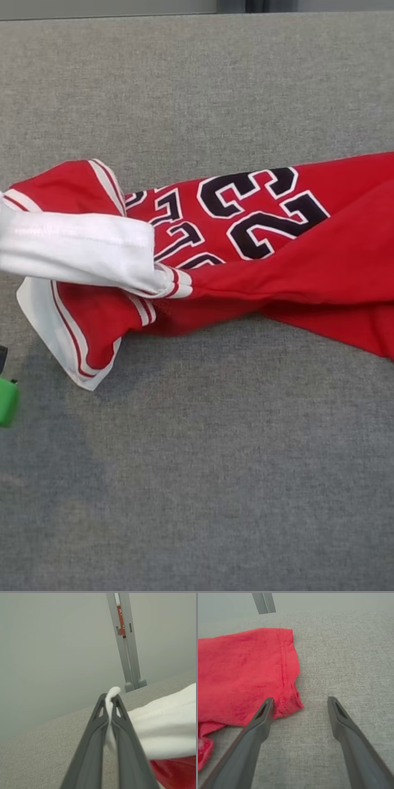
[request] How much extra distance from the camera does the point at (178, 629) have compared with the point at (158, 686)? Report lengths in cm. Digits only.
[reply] 24.0
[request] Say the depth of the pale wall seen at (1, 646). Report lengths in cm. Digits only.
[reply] 55.7
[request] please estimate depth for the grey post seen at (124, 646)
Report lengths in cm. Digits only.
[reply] 64.1
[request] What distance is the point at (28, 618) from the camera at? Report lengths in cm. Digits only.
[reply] 53.3
